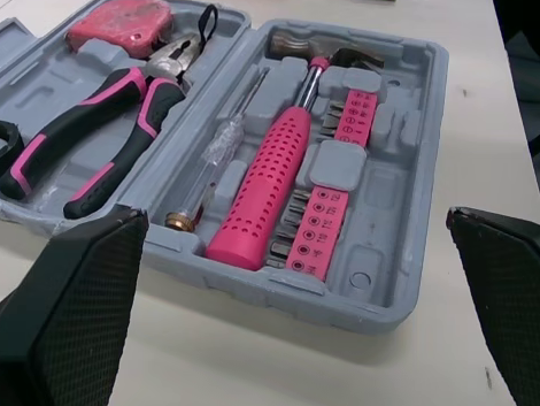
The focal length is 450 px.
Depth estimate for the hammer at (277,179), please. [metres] 0.201 metres
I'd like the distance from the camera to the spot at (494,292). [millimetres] 86 millimetres
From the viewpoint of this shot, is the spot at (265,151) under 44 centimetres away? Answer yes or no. yes
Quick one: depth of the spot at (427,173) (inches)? 8.1 inches
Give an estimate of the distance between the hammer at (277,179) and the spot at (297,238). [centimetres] 3.2 centimetres
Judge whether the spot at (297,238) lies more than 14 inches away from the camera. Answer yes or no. no
